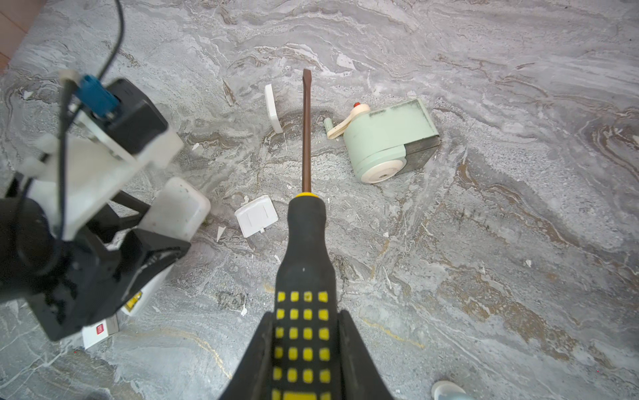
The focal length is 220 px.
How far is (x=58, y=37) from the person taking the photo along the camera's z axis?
0.46 meters

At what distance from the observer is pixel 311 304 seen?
0.07 meters

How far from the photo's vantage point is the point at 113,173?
0.455ft

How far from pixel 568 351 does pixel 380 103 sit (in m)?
0.31

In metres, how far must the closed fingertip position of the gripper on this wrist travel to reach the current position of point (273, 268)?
0.18

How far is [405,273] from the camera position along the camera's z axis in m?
0.24

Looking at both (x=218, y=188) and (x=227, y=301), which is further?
(x=218, y=188)

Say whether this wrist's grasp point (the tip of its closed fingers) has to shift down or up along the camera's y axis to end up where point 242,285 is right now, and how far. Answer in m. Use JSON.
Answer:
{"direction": "down", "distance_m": 0.048}

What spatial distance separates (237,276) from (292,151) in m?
0.17

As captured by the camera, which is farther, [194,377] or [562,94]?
[562,94]

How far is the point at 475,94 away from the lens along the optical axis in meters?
0.29

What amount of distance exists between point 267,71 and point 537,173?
37.6 centimetres

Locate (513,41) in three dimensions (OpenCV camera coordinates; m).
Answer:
(0.291, -0.200, 0.309)

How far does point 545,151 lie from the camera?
0.26 meters

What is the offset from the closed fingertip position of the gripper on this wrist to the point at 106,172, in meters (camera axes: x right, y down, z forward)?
(-0.120, -0.064, 0.043)

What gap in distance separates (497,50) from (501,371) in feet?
1.20

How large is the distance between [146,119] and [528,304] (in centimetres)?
36.3

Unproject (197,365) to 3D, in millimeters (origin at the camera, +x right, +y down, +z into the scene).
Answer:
(-117, 175, 247)

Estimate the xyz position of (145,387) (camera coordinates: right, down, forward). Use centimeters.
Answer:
(-17.5, 19.9, 24.8)

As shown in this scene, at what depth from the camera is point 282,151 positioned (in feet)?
1.01

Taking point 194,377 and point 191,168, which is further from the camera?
point 191,168

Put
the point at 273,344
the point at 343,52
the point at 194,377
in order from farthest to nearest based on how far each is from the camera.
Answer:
1. the point at 343,52
2. the point at 194,377
3. the point at 273,344

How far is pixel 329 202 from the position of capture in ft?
0.92

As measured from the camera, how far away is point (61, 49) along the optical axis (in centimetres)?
44.7

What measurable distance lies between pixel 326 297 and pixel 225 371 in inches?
9.47

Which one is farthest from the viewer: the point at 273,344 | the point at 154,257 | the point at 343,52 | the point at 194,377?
the point at 343,52

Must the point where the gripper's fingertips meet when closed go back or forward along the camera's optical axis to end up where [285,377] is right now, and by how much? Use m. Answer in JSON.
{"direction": "back", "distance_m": 0.033}
